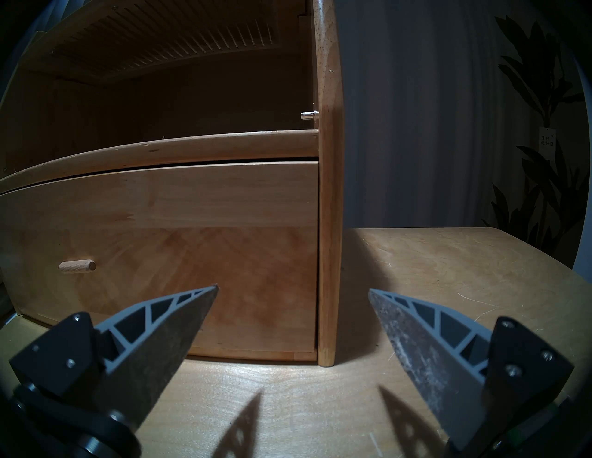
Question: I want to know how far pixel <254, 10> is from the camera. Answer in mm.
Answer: 214 mm

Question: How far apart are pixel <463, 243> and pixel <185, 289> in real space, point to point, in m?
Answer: 0.47 m

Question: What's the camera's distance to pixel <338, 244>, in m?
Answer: 0.14 m

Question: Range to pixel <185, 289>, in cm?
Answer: 15 cm

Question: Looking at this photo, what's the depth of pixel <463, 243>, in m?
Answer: 0.40 m

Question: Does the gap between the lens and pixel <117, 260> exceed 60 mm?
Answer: yes

